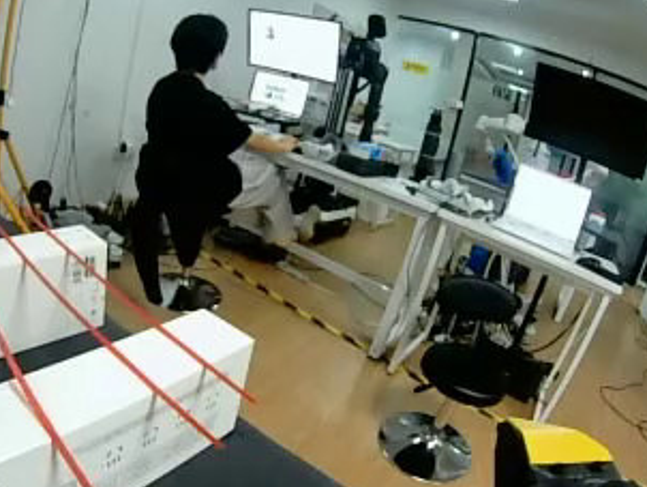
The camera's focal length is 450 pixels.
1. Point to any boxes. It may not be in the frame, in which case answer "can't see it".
(x=84, y=425)
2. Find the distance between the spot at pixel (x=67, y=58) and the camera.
Approximately 7.1 feet
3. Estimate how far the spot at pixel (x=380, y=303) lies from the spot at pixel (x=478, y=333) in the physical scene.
Approximately 2.0 feet
